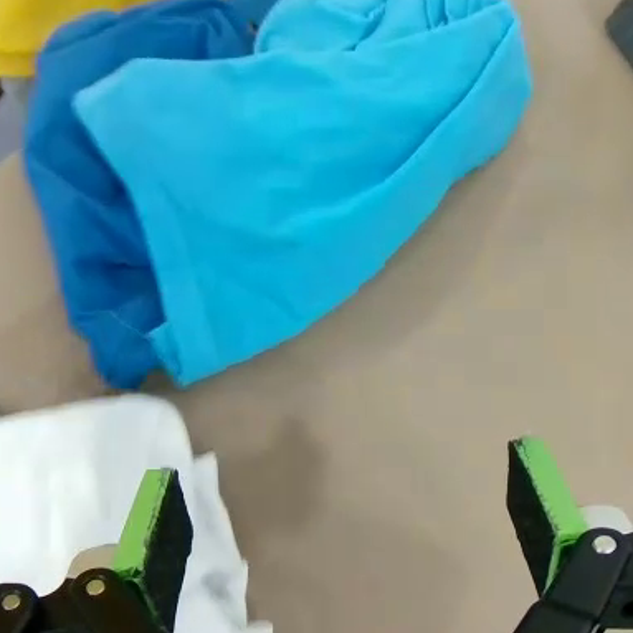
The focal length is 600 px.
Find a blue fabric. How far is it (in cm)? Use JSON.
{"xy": [280, 167], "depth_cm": 31.1}
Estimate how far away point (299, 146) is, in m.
0.31
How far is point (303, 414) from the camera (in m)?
0.38
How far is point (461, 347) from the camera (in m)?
0.40
